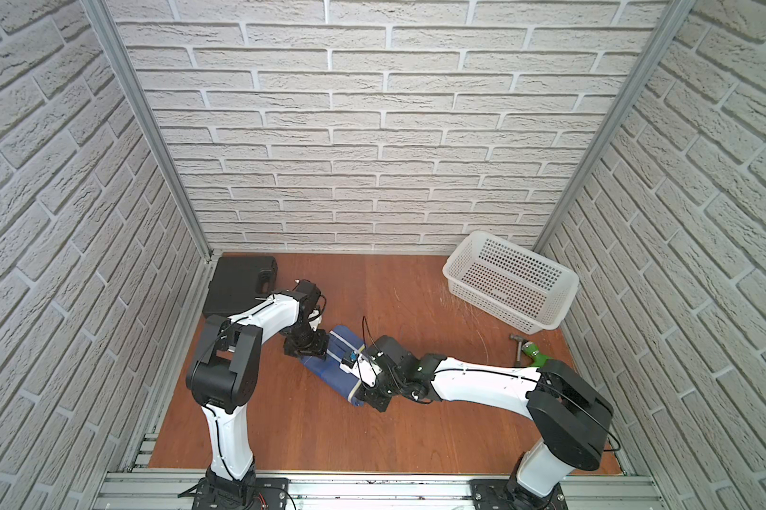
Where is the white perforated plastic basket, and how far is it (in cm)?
(526, 291), 112.0 cm
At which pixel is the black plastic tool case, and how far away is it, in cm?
(237, 281), 107.1 cm
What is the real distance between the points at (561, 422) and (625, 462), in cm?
62.8
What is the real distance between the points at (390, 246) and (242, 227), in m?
0.53
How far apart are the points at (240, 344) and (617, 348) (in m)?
0.92
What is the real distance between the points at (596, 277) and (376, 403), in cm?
71.3
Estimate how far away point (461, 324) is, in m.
1.05
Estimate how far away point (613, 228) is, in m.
0.90
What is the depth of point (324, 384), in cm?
91.6
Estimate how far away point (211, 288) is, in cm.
106.3
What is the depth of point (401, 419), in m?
0.87
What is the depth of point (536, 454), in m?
0.57
